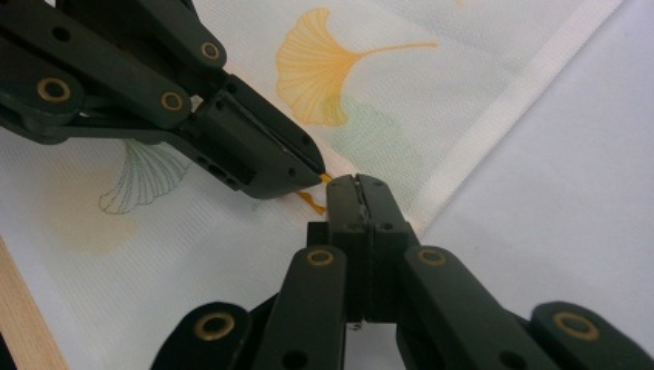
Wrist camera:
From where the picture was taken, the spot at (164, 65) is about 9.4 cm away.
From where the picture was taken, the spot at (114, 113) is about 7.8 cm away.
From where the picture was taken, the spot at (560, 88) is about 12.0 cm away.
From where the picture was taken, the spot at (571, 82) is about 12.0 cm away.
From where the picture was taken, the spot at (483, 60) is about 12.7 cm away.
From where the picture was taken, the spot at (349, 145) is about 12.5 cm away.
